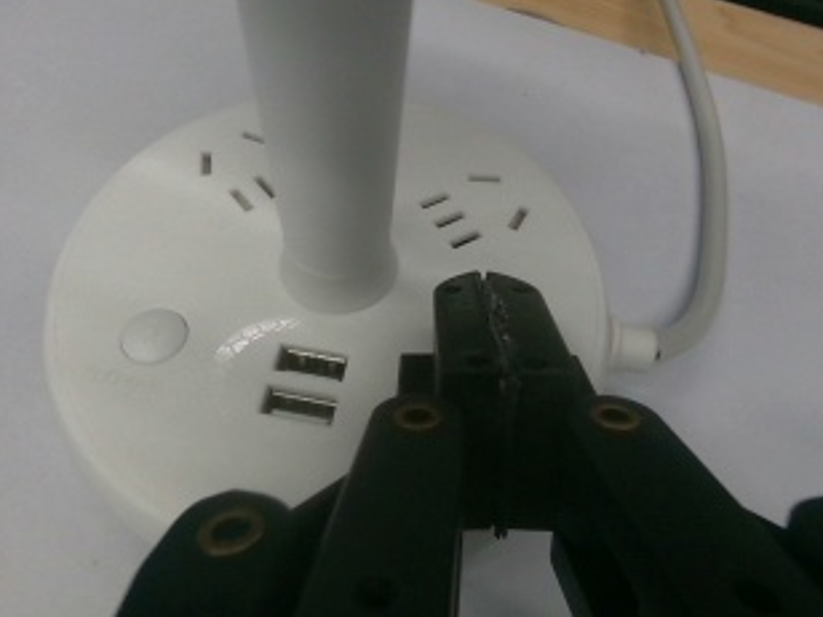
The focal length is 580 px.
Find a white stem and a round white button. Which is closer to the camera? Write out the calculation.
White stem: pixel (327, 137), depth ≈ 8.3 cm
Round white button: pixel (153, 337), depth ≈ 11.0 cm
Compare the depths: 8.3 < 11.0
Closer to the camera: white stem
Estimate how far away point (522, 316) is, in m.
0.09
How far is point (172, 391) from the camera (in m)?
0.10
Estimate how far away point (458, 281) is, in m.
0.12
